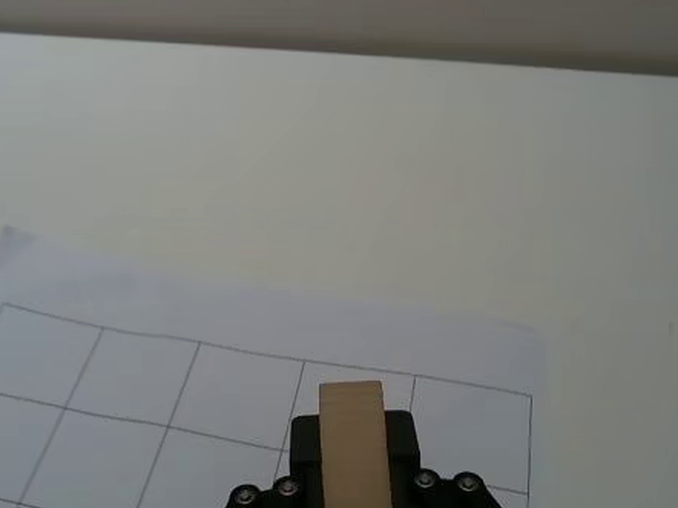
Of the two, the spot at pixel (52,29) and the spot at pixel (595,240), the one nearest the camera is the spot at pixel (595,240).
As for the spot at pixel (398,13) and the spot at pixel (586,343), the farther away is the spot at pixel (398,13).
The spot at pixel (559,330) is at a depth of 22.2 centimeters.
